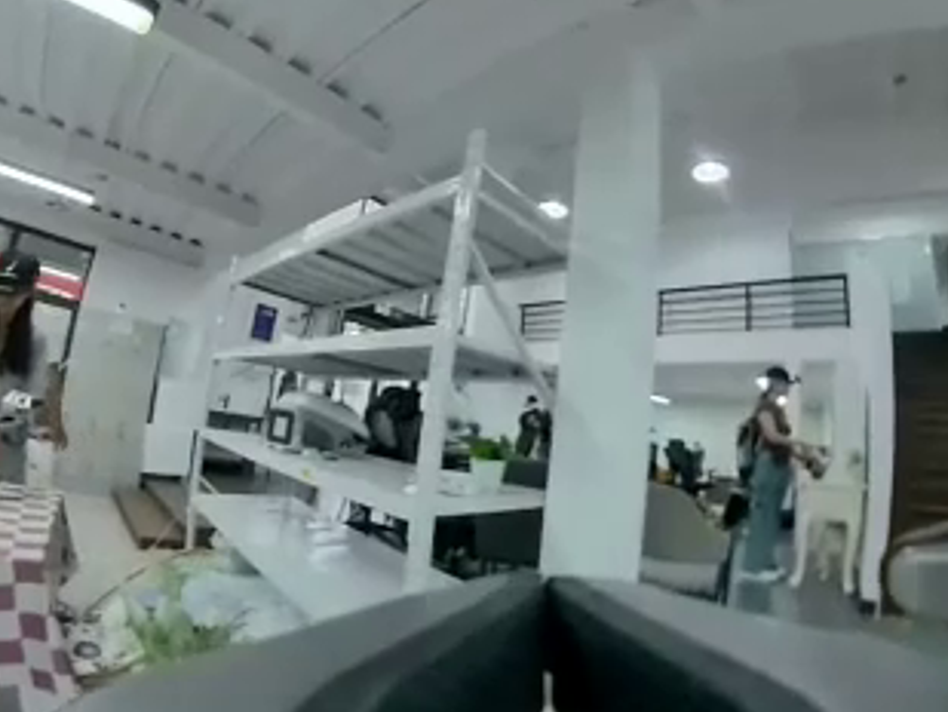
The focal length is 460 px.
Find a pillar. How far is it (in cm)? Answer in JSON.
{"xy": [612, 332], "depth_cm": 138.8}
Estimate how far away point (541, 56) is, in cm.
190.8
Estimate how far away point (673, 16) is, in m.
1.51
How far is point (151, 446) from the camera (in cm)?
404.3
